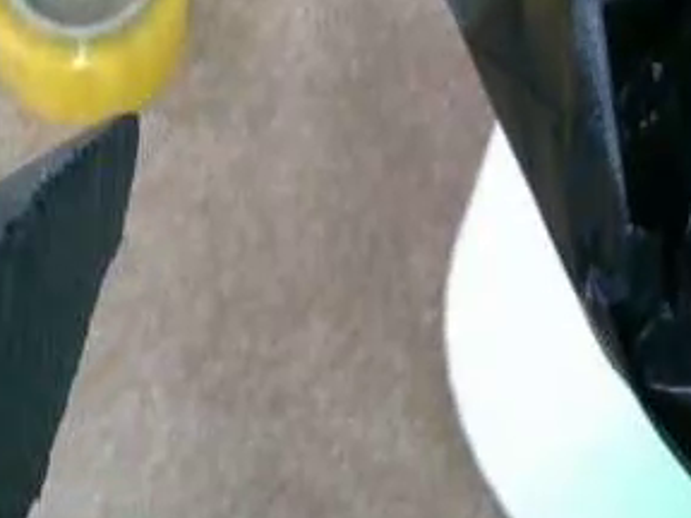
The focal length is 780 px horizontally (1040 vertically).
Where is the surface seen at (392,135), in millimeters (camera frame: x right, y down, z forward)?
(31, -59, 488)

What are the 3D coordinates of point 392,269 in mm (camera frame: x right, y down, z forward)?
(29, 4, 459)

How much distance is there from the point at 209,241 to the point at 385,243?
102 mm

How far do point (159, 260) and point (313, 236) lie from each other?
0.087 metres

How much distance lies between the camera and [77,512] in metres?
0.395

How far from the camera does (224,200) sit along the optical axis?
0.459 metres

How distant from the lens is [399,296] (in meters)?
0.454

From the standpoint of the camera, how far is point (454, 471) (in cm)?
42.5

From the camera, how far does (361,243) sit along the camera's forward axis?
1.517ft

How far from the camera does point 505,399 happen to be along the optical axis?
14.63 inches

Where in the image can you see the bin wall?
[574, 452]

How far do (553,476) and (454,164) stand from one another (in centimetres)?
17.4

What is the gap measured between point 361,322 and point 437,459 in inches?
2.76

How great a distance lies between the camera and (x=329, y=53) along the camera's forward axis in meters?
0.501

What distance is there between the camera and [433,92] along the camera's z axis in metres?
0.501
